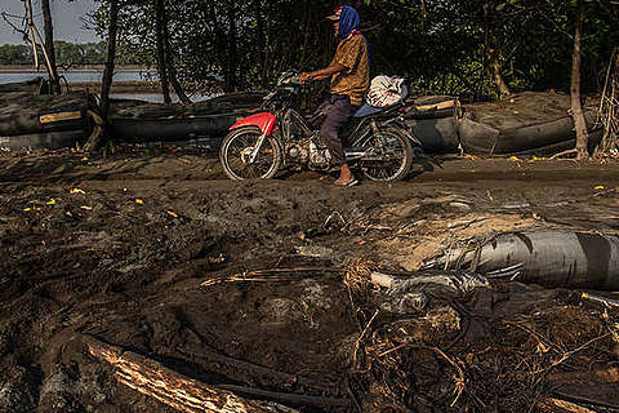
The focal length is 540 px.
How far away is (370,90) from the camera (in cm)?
631

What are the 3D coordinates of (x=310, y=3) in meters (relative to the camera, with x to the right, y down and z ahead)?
(-0.06, -3.51, 9.43)

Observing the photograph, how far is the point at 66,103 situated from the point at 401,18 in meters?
6.15

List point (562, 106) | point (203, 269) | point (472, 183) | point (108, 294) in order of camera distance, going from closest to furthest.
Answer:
point (108, 294), point (203, 269), point (472, 183), point (562, 106)

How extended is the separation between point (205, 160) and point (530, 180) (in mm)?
3835

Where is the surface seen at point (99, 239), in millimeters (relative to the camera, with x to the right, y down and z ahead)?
(-1599, 252, 3899)

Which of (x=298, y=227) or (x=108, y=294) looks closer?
(x=108, y=294)

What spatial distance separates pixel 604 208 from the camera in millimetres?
5051

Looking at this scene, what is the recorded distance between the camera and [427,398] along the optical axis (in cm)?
238

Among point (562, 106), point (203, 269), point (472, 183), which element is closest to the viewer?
point (203, 269)

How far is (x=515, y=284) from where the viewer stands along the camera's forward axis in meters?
3.37

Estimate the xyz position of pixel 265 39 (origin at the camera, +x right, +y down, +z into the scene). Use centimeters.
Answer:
(-87, -306, 985)

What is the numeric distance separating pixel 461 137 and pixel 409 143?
1.68 metres

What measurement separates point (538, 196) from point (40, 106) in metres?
5.91

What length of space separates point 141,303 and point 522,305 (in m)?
2.03

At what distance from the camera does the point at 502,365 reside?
2664 millimetres

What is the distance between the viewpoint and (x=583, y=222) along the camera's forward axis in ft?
12.6

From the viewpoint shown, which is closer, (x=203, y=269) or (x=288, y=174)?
(x=203, y=269)

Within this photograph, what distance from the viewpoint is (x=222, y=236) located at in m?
4.24

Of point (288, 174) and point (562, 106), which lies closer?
point (288, 174)

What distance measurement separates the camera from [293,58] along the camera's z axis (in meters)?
9.98

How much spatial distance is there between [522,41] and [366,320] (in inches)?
376

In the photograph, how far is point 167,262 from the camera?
3.63 m
